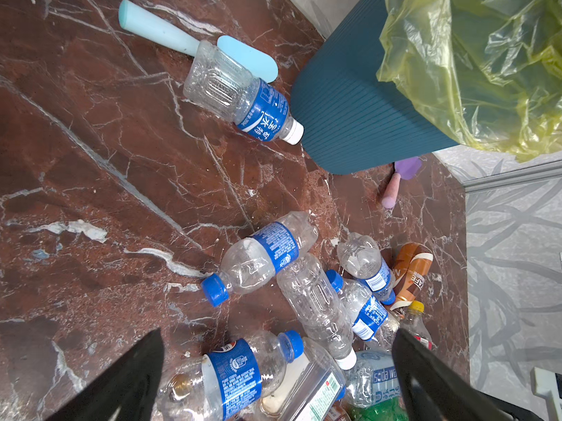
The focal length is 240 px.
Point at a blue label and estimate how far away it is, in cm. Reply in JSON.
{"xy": [263, 121], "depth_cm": 29.8}
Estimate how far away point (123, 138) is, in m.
0.253
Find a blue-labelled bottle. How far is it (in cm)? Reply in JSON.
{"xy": [221, 86], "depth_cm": 26.7}
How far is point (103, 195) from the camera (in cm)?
23.6
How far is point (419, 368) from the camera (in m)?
0.076
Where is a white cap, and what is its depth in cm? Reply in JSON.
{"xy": [347, 361], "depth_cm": 33.0}
